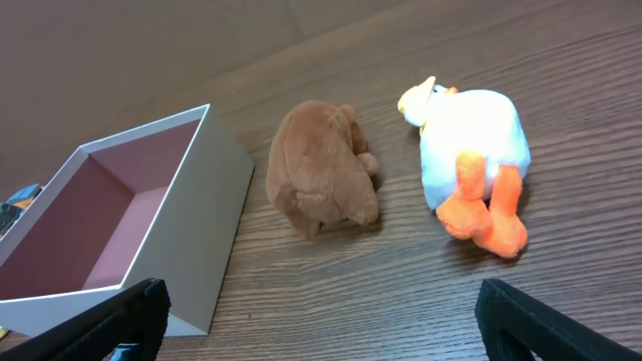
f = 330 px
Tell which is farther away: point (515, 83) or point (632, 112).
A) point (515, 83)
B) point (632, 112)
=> A
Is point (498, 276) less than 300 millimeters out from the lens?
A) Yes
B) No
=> A
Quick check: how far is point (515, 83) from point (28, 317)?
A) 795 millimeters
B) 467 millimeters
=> B
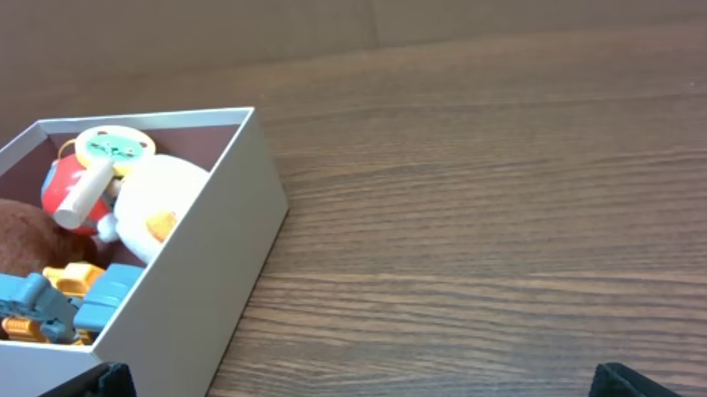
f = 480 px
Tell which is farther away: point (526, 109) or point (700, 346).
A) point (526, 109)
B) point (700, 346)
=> A
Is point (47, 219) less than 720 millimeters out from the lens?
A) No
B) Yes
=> B
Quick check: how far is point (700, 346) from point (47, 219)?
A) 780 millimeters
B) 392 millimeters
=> B
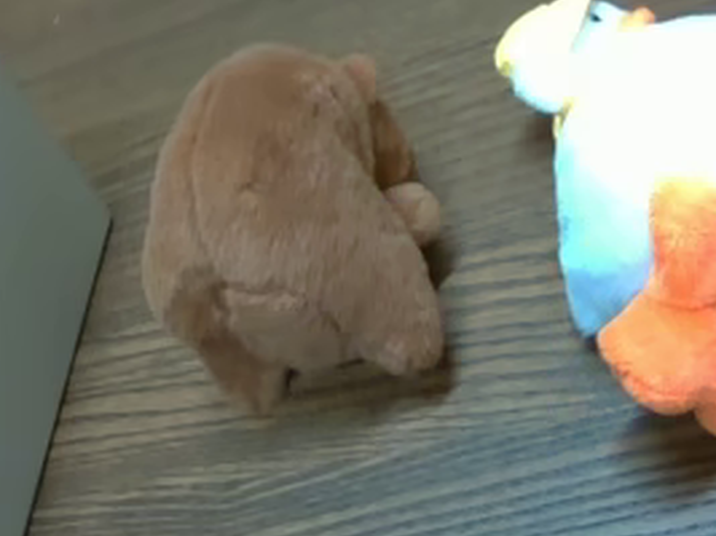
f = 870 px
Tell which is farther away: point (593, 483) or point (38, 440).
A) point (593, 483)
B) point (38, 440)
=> B
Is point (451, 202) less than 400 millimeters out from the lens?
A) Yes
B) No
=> A
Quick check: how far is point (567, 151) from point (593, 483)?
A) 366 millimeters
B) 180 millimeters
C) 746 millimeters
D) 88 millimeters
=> D
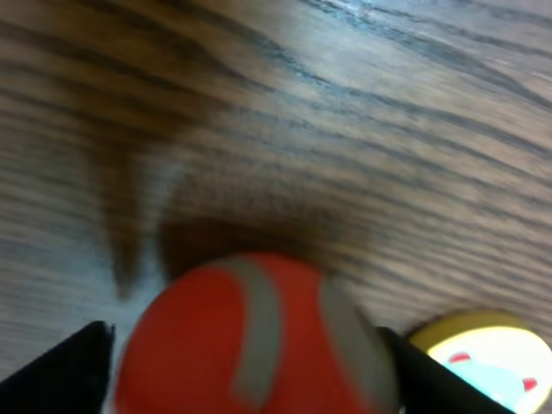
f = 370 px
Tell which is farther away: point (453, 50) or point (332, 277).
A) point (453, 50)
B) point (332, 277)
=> B
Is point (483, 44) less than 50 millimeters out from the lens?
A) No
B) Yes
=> A
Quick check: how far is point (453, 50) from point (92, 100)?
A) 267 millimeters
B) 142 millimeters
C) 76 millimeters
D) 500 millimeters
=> C
